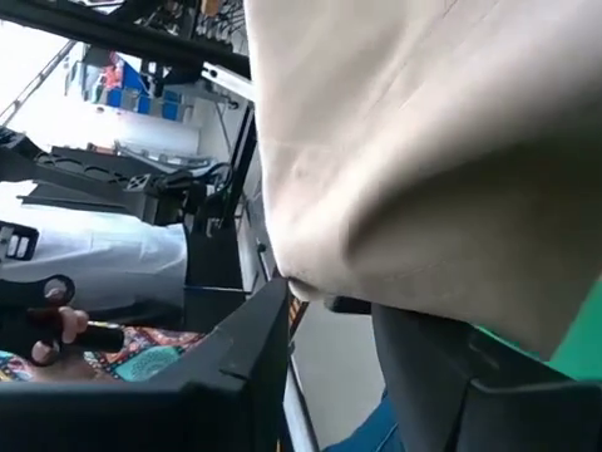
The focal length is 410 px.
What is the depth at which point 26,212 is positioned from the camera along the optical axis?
9.306 ft

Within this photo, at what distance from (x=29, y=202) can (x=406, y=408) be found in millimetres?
3469

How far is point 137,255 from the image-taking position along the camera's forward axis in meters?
2.95

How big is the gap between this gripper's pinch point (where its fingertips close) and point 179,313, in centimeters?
280.8

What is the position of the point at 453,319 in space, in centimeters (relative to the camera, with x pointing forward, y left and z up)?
(7.6, -2.9, -1.8)

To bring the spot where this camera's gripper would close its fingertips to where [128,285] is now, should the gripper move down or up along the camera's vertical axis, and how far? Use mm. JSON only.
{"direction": "down", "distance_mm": 386}

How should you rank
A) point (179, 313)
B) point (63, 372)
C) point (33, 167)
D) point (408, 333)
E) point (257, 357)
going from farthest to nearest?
point (179, 313) → point (33, 167) → point (63, 372) → point (408, 333) → point (257, 357)

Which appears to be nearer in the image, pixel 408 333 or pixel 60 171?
pixel 408 333

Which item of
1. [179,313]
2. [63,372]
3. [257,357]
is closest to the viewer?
[257,357]

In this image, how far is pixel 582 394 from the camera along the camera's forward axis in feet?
0.14

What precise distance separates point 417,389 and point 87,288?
2893mm

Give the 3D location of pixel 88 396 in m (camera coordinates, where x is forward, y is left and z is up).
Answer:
(0.033, 0.018, -0.014)

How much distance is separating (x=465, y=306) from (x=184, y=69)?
0.58 meters

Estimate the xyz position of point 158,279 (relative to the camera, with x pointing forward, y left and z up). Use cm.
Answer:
(285.8, 101.4, -37.9)

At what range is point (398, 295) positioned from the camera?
0.264 ft

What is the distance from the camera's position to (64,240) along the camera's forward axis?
9.161 ft

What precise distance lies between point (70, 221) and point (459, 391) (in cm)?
334.4

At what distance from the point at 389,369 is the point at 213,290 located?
3.05 m

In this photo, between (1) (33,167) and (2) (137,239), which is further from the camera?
(2) (137,239)

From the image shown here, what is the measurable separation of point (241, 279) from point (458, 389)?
3218 mm

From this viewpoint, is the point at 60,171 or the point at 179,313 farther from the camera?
the point at 179,313

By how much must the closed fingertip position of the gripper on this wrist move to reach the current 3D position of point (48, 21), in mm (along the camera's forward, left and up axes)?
(363, 310, 261)

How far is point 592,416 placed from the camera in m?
0.04

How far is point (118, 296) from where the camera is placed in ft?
8.60

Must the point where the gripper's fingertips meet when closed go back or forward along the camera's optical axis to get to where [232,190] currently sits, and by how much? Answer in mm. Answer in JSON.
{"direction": "forward", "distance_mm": 603}

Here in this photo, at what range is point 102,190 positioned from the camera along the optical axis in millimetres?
645

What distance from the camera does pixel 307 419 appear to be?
2.37m
